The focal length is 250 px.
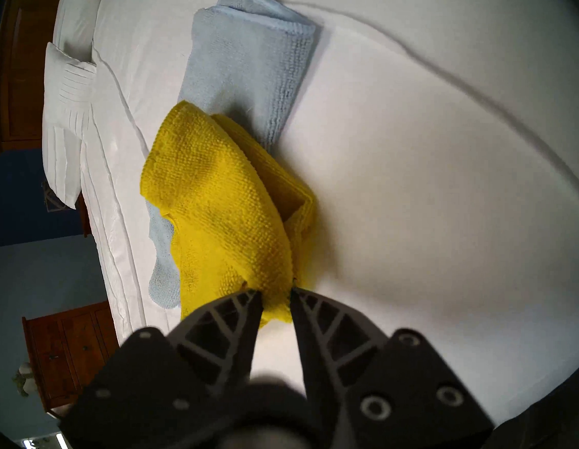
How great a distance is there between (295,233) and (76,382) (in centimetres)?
188.5

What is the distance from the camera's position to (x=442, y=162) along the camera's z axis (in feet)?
0.282

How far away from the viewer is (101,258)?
92.2 centimetres

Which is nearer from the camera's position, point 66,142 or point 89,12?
point 89,12

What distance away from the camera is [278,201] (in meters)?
0.130

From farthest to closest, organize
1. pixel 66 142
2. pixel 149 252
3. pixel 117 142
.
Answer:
pixel 66 142 → pixel 117 142 → pixel 149 252

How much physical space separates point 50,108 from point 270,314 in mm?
1312

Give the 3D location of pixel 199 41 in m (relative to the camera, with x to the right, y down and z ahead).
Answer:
(-0.073, -0.152, 0.184)

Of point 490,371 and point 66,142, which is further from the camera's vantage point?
point 66,142

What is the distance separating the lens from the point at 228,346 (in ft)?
0.236

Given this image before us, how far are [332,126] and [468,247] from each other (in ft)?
0.248

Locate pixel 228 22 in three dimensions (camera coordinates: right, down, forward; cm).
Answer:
(-4.1, -13.8, 15.1)

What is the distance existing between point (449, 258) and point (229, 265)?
0.094m

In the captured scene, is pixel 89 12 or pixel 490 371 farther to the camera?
pixel 89 12

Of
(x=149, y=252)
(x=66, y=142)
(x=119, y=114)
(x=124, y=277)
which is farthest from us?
(x=66, y=142)

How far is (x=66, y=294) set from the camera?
1805 mm

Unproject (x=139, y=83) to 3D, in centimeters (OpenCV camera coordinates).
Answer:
(-23.2, -22.1, 34.4)

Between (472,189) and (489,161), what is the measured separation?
0.43 inches

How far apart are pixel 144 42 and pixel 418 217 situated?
17.74 inches

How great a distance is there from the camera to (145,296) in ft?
1.280

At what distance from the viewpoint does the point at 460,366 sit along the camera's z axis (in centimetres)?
9.0

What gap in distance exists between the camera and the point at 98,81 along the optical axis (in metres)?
0.643

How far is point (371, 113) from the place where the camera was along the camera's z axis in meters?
0.101
